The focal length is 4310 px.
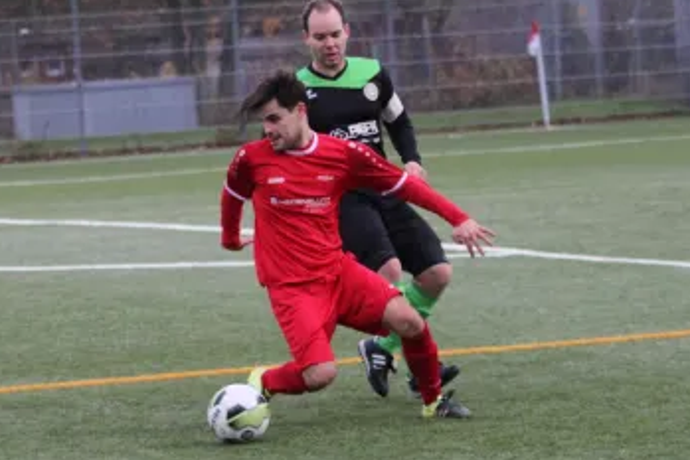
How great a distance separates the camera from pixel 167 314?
78.2 feet

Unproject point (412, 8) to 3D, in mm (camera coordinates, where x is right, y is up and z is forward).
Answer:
(1052, 3465, 67443)

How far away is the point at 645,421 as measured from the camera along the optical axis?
15978 mm

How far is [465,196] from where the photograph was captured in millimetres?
38869

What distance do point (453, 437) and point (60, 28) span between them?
49.7 m

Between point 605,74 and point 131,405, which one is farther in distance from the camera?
point 605,74

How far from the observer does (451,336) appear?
21.3 metres

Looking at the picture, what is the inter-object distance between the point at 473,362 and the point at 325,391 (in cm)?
124

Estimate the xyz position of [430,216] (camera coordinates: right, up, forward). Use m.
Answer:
(0.69, 0.11, 35.05)

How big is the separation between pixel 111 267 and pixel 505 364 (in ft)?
33.1

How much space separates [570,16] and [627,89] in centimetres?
158

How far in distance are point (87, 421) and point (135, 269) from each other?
37.6 feet

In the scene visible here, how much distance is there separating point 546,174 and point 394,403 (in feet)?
85.1

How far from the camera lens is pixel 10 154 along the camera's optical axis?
63.8 m

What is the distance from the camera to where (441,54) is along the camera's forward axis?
67.2 m

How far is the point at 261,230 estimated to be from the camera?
1730 centimetres

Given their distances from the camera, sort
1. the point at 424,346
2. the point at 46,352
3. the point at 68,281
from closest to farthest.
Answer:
the point at 424,346 → the point at 46,352 → the point at 68,281

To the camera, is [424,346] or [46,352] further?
[46,352]

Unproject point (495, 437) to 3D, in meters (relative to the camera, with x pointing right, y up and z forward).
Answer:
(0.55, -0.76, 15.74)

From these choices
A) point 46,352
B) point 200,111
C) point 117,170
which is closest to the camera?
point 46,352

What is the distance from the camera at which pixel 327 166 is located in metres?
17.1

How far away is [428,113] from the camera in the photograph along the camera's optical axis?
220 ft

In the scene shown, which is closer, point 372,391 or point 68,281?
point 372,391
